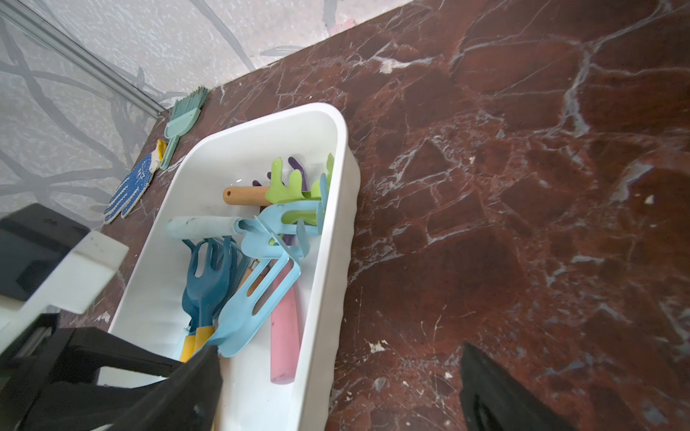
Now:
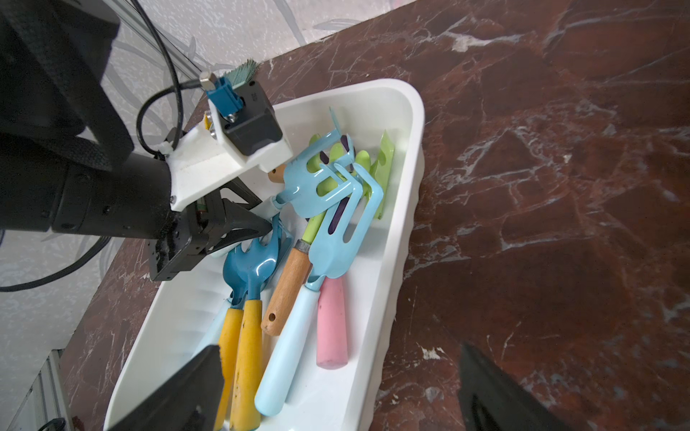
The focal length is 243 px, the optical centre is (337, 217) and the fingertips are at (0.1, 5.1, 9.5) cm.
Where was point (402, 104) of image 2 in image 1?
[331, 124]
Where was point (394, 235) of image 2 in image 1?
[324, 246]
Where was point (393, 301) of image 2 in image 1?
[339, 304]
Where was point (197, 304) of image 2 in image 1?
[157, 337]
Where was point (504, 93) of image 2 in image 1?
[422, 107]
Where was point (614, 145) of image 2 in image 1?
[504, 146]
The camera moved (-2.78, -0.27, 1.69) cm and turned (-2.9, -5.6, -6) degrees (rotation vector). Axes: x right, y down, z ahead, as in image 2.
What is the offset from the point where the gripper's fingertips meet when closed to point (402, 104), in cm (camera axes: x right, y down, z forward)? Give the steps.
In image 1: (331, 124)
Lens distortion: small
Without the rotation = (331, 124) rotated by (2.9, 5.6, 6) degrees = (366, 110)
Shift in x = 366 − 402 = -36 px
Pixels from centre = 366 − 337 = 29 px
Depth = (focal length × move right − pixels from centre × move ahead) / shift = (243 × (-2.78) − 29 × 1.69) / (-36) = (-675.54 − 49.01) / (-36) = -724.55 / (-36) = 20.1 cm
Right of the camera ≈ 5.4 cm
Down from the camera ≈ -8.7 cm
From the fingertips = (right, down, depth) − fingertips = (5.4, -8.7, 20.1) − (0.1, 5.1, 9.5) = (5.3, -13.8, 10.6) cm
If I closed now, would that point be between the fingertips? no
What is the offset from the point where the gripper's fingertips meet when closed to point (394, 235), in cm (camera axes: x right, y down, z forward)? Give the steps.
In image 1: (324, 246)
Lens distortion: small
Without the rotation = (324, 246) rotated by (2.9, 5.6, 6) degrees = (345, 233)
Shift in x = 345 − 394 = -49 px
Pixels from centre = 345 − 337 = 8 px
Depth = (focal length × move right − pixels from centre × move ahead) / shift = (243 × (-2.78) − 8 × 1.69) / (-49) = (-675.54 − 13.52) / (-49) = -689.06 / (-49) = 14.1 cm
Right of the camera = (x − centre x) × depth / focal length = (394 − 337) × 14.1 / 243 = 3.3 cm
Down from the camera = (y − centre y) × depth / focal length = (235 − 217) × 14.1 / 243 = 1.0 cm
From the fingertips = (right, down, depth) − fingertips = (3.3, 1.0, 14.1) − (0.1, 5.1, 9.5) = (3.2, -4.1, 4.6) cm
If I closed now, would that point be between the fingertips? no
